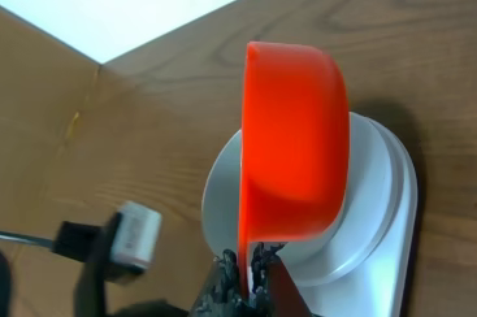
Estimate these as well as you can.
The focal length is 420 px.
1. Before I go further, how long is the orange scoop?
0.048 meters
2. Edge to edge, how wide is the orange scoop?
0.025 meters
